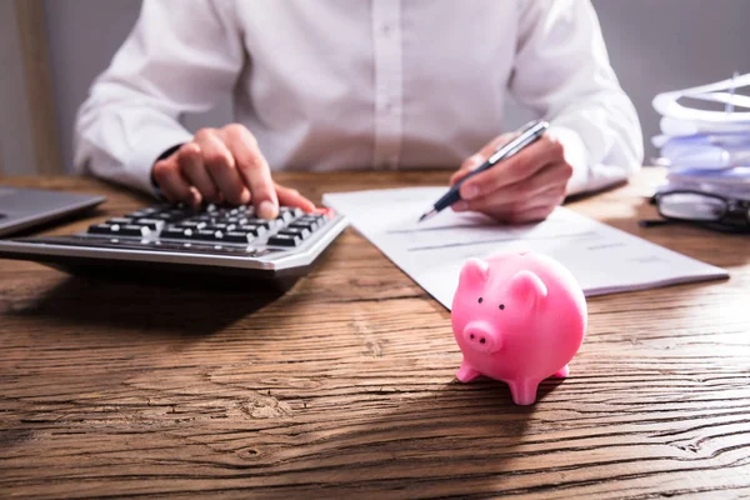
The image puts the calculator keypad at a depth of 21in.
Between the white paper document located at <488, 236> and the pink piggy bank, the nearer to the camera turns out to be the pink piggy bank.
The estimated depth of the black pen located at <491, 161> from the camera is 25in.
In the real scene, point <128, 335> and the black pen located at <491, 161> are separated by 12in, point to point.
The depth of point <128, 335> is 18in.
